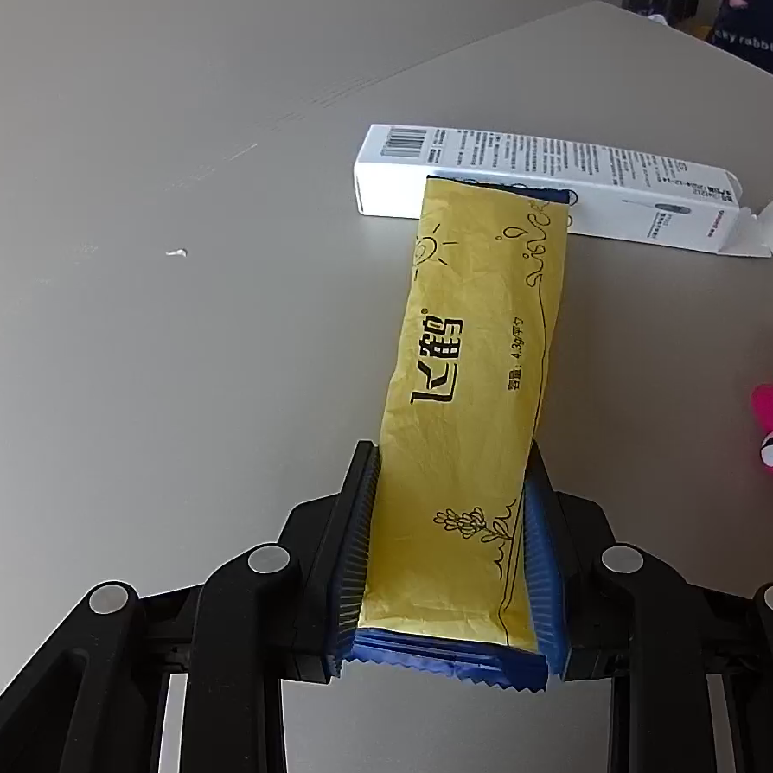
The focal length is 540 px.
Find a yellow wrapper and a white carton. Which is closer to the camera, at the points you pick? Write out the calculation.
Yellow wrapper: at (469, 380), depth ≈ 12.1 cm
White carton: at (622, 194), depth ≈ 17.0 cm
Depths: 12.1 < 17.0
Answer: yellow wrapper
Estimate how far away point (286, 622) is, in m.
0.07
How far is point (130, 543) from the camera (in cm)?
12.4
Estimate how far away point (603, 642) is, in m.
0.07
